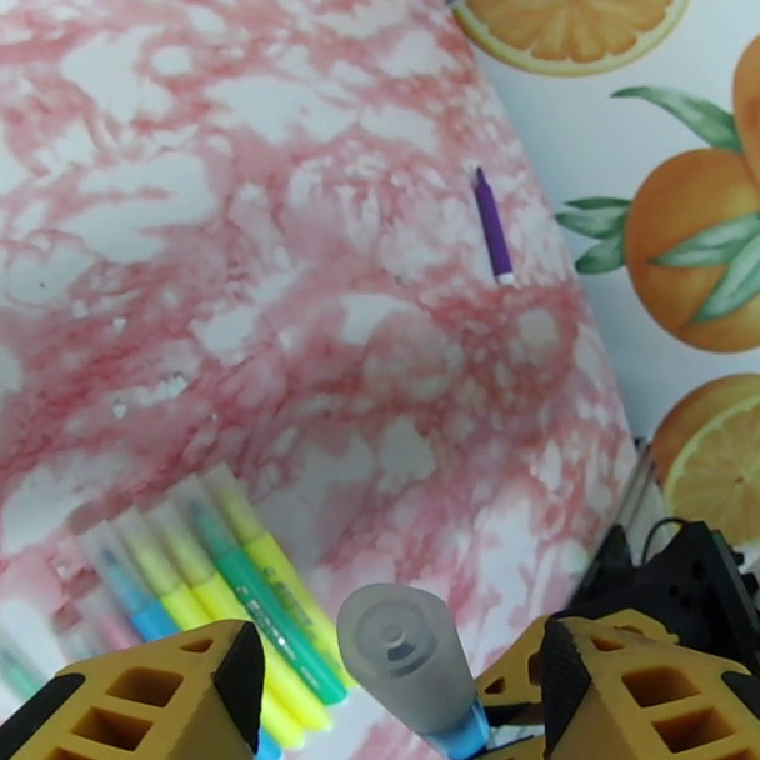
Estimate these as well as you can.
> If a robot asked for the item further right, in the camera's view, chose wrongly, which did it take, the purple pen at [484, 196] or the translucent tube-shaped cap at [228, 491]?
the translucent tube-shaped cap
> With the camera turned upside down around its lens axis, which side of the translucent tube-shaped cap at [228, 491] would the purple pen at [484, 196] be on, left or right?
left
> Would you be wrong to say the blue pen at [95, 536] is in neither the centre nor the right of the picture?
no
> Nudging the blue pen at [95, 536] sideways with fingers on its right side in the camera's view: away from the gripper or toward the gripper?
away from the gripper
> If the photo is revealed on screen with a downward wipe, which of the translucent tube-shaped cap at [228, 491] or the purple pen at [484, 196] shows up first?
the purple pen
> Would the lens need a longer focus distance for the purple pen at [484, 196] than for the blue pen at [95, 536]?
yes
